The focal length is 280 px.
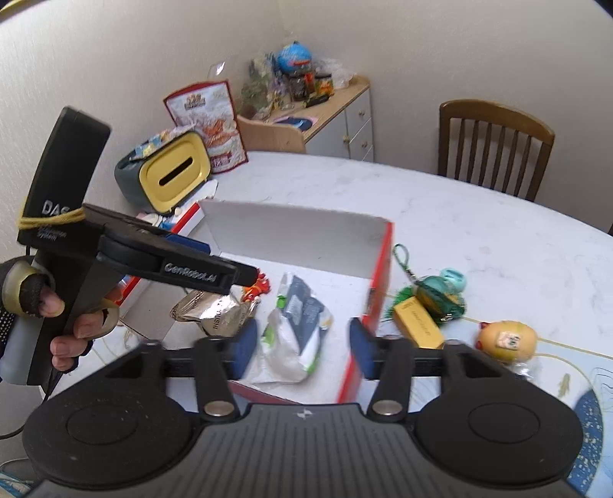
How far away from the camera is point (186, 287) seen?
0.158 m

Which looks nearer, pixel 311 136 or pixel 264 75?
pixel 311 136

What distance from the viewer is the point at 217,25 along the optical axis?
0.673 metres

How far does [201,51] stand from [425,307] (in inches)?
35.22

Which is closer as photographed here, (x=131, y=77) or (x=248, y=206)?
(x=248, y=206)

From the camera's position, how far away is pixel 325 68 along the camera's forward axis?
3.066 feet

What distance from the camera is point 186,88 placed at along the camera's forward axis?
0.533 meters

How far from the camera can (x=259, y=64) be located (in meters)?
0.825

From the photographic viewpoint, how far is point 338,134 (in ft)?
2.762

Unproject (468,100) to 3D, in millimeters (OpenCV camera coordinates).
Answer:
(573, -535, 770)

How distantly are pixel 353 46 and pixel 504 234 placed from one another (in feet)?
3.130

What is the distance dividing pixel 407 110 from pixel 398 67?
0.190 meters

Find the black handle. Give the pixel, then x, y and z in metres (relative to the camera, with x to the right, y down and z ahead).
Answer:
(65,169), at (-0.116, -0.042, 0.099)

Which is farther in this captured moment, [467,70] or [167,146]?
[467,70]

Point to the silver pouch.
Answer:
[218, 317]

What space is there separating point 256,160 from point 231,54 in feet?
1.534

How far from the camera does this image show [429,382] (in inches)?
10.70

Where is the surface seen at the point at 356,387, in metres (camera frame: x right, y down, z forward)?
(0.049, 0.124, 0.245)

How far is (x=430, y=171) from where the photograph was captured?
1.167 metres

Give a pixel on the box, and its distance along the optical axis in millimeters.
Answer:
(291, 226), 371 millimeters
